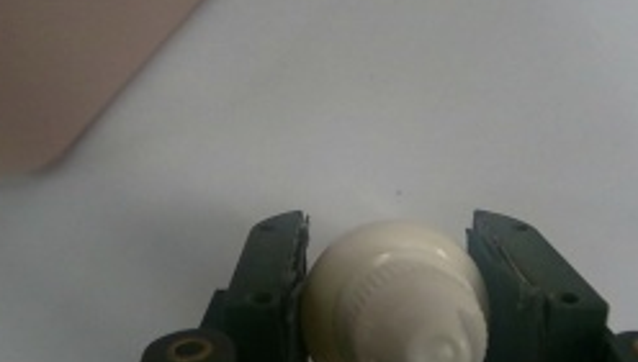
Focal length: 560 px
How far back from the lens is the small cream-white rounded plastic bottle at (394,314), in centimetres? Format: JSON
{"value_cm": 7.4}
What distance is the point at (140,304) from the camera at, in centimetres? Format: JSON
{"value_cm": 13.8}
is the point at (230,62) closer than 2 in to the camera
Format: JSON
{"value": false}
